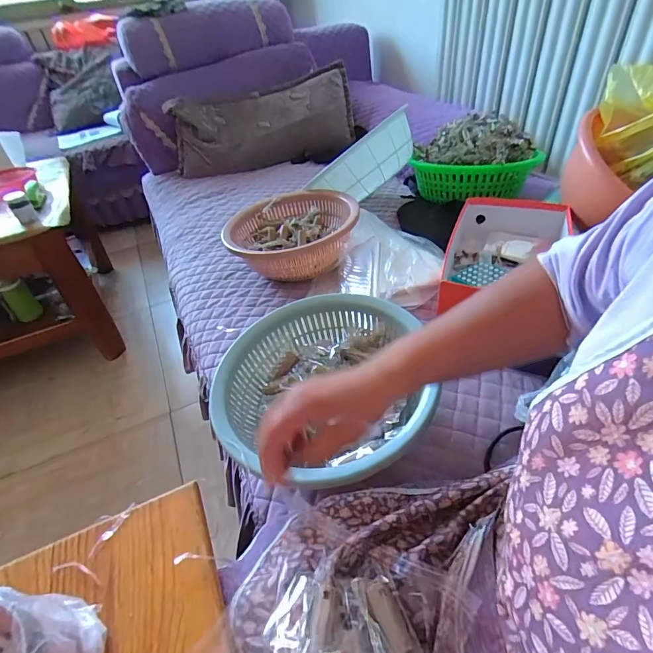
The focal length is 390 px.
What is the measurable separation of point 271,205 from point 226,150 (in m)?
0.588

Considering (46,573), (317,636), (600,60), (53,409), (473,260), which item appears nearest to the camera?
(317,636)

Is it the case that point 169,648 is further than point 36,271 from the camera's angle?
No

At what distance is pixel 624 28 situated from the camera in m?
0.960

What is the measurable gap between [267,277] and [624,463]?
729mm

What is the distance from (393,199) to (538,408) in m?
0.954

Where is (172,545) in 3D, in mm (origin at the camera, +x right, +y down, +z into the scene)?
(-149, 211, 381)

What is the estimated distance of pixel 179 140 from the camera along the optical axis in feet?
4.355

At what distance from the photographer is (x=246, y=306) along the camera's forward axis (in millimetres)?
795

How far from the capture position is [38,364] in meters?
1.283

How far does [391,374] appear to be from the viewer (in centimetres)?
34.4

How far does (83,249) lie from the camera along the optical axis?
165.1 cm

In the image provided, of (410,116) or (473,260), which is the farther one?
(410,116)

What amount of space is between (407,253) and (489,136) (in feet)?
1.379

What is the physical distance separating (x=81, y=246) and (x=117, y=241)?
0.287 m

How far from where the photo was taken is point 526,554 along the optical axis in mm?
198

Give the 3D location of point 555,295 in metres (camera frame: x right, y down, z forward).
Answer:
(0.206, -0.028, 0.355)

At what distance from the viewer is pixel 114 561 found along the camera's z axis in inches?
14.93

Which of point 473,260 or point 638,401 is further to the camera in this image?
point 473,260

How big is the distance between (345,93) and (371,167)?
0.728 metres

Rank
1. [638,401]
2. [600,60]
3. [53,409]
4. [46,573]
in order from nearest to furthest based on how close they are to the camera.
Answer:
[638,401], [46,573], [600,60], [53,409]

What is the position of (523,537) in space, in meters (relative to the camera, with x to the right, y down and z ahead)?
(0.101, 0.108, 0.203)

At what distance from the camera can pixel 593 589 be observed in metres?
0.166
